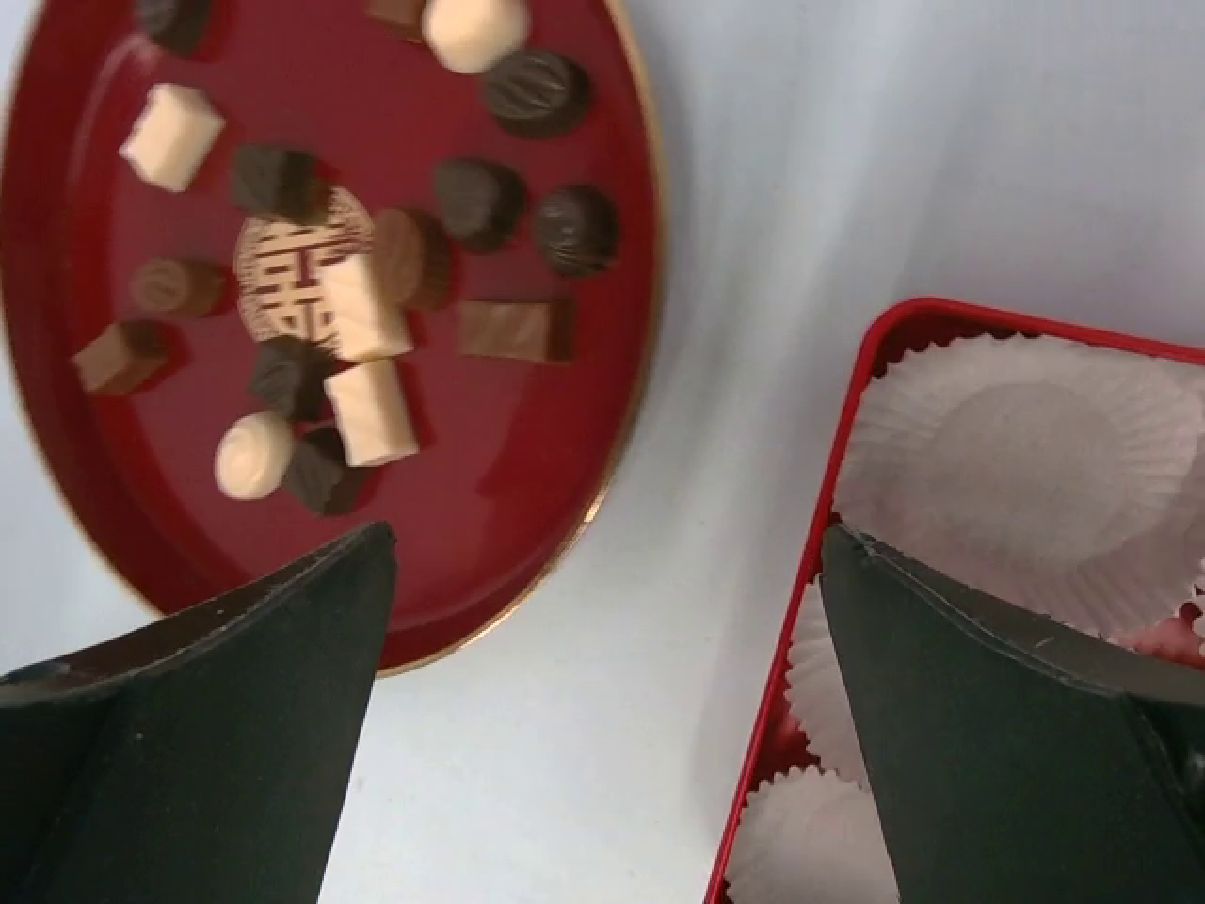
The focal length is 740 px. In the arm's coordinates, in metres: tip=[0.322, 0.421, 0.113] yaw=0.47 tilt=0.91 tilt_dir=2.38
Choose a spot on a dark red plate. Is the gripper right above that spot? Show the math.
Dark red plate: pixel (509, 479)
Where the gripper would land: (723, 496)
Error right in the picture: about -0.074 m
Error up in the picture: about 0.005 m
Picture right, in the arm's axes = (cos(yaw), sin(yaw)) = (cos(0.47), sin(0.47)) = (0.892, 0.453)
Picture up, in the arm's axes = (-sin(yaw), cos(yaw)) = (-0.453, 0.892)
Move = error right * picture right + error up * picture up = -0.074 * (0.892, 0.453) + 0.005 * (-0.453, 0.892) = (-0.068, -0.029) m
Target = tip + move = (0.322, 0.421) + (-0.068, -0.029) = (0.254, 0.392) m
Length of the move = sqrt((-0.068)^2 + (-0.029)^2) = 0.074 m
Lined up (within 0.02 m)? 0.074 >= 0.02, so no
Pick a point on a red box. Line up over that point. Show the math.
Red box: pixel (923, 321)
Where the gripper would land: (723, 496)
Error right in the picture: about 0.058 m
Error up in the picture: about 0.050 m
Picture right, in the arm's axes = (cos(yaw), sin(yaw)) = (cos(0.47), sin(0.47)) = (0.892, 0.453)
Picture up, in the arm's axes = (-sin(yaw), cos(yaw)) = (-0.453, 0.892)
Move = error right * picture right + error up * picture up = 0.058 * (0.892, 0.453) + 0.050 * (-0.453, 0.892) = (0.029, 0.071) m
Target = tip + move = (0.322, 0.421) + (0.029, 0.071) = (0.351, 0.492) m
Length of the move = sqrt(0.029^2 + 0.071^2) = 0.077 m
Lined up before the move (within 0.02 m)? 0.077 >= 0.02, so no
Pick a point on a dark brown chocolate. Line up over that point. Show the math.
Dark brown chocolate: pixel (537, 93)
Where the gripper would land: (723, 496)
Error right in the picture: about -0.051 m
Error up in the picture: about 0.125 m
Picture right, in the arm's axes = (cos(yaw), sin(yaw)) = (cos(0.47), sin(0.47)) = (0.892, 0.453)
Picture up, in the arm's axes = (-sin(yaw), cos(yaw)) = (-0.453, 0.892)
Move = error right * picture right + error up * picture up = -0.051 * (0.892, 0.453) + 0.125 * (-0.453, 0.892) = (-0.102, 0.088) m
Target = tip + move = (0.322, 0.421) + (-0.102, 0.088) = (0.220, 0.509) m
Length of the move = sqrt((-0.102)^2 + 0.088^2) = 0.135 m
Lined up before the move (within 0.02 m)? 0.135 >= 0.02, so no
